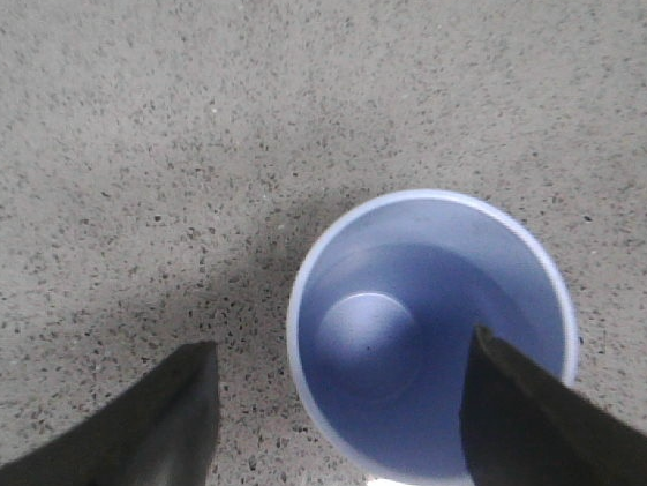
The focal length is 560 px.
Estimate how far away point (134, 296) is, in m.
0.246
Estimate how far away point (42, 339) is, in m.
0.238
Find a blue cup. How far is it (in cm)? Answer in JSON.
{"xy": [418, 266], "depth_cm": 22.1}
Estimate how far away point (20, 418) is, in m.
0.230
